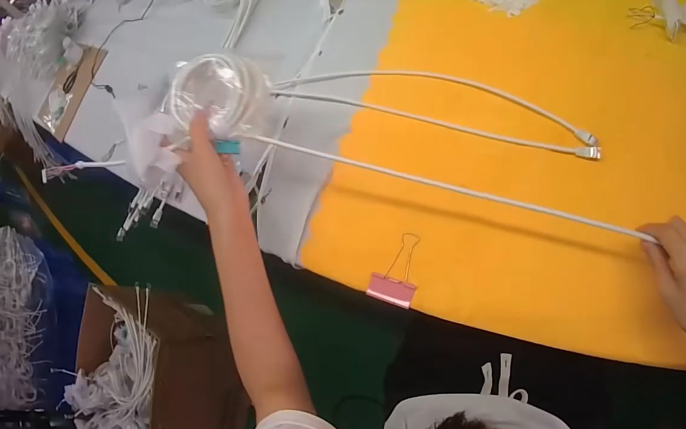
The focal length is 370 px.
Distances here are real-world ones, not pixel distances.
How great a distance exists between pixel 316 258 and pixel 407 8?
36.4cm

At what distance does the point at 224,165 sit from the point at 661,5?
0.59 meters

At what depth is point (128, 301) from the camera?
2.930 feet

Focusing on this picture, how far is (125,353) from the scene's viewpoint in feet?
2.98

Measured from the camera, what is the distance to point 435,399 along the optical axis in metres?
0.41

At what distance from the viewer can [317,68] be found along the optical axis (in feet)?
1.59

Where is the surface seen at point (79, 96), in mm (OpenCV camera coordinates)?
(-731, -283, 770)

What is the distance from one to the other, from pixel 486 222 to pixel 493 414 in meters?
0.24

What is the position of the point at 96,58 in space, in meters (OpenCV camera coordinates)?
(-0.704, -0.396, 0.781)

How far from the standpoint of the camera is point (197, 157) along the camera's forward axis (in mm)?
330

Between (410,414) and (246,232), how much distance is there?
30.9cm

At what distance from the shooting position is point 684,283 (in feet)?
0.61

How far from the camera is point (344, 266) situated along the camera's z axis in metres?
0.41

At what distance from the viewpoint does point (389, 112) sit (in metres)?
0.43

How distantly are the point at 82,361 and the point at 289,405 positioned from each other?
1024 millimetres

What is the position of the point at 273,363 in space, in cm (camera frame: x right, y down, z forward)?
(-7.3, 15.6, 35.3)

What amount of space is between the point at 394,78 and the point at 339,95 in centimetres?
7.6

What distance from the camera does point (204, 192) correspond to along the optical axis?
0.33 m
